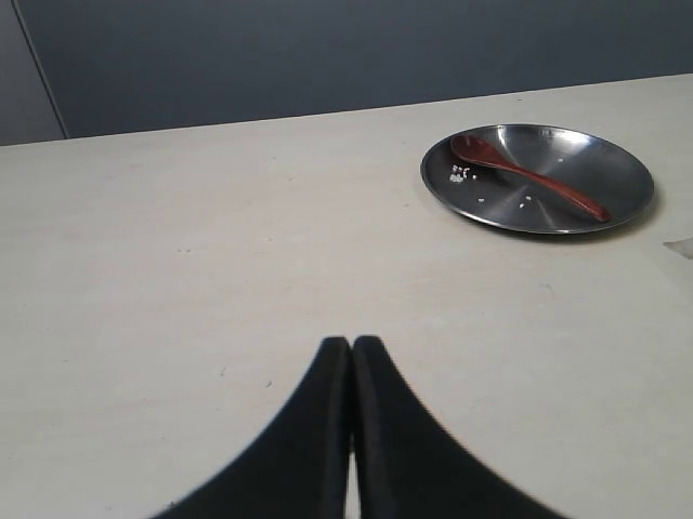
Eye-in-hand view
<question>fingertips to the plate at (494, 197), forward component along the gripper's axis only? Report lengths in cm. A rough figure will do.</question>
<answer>35</answer>
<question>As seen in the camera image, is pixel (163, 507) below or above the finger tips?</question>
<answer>Below</answer>
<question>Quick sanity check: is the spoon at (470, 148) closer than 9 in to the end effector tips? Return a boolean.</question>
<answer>False</answer>
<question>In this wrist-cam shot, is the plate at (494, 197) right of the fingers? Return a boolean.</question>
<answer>True</answer>
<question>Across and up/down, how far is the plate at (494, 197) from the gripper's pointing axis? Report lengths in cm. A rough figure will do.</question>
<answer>13 to the right / 6 down</answer>
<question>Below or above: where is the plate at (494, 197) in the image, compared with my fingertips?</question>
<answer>Above</answer>
